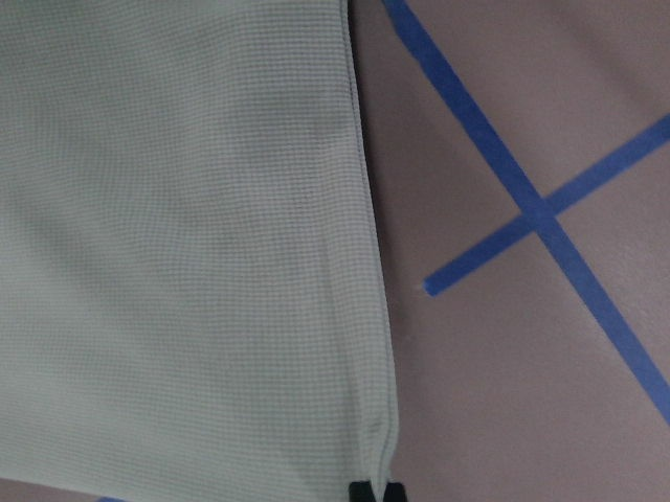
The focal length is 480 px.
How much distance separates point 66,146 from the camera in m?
0.211

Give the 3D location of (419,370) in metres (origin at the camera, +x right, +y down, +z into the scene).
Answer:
(0.039, 0.057, 0.229)

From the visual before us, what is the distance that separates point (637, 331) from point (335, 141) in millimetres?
160

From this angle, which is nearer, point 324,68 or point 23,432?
point 324,68

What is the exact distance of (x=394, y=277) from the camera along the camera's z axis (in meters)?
0.218

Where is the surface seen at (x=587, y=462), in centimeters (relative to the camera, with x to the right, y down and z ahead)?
(12.3, 10.5, 23.7)

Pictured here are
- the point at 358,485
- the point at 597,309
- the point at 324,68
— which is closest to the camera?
the point at 358,485

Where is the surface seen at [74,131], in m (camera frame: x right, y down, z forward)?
(-0.113, -0.051, 0.210)

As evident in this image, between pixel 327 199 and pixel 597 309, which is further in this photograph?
pixel 597 309

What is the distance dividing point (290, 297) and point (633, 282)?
5.93 inches

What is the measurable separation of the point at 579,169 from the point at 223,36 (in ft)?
0.507

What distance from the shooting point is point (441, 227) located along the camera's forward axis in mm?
211

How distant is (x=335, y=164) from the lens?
0.634ft

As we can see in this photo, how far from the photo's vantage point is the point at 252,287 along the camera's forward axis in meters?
0.196

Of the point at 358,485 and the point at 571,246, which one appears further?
the point at 571,246

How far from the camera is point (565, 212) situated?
8.13 inches

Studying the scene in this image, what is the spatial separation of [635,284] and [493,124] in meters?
0.096

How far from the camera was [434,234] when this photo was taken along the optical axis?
0.695ft

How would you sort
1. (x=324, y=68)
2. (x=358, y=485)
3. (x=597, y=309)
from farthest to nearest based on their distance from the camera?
(x=597, y=309)
(x=324, y=68)
(x=358, y=485)

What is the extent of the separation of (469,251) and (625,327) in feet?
0.263

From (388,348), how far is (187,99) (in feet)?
0.425

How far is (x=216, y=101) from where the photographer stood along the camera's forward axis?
0.638 feet

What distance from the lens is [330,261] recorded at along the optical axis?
190 mm
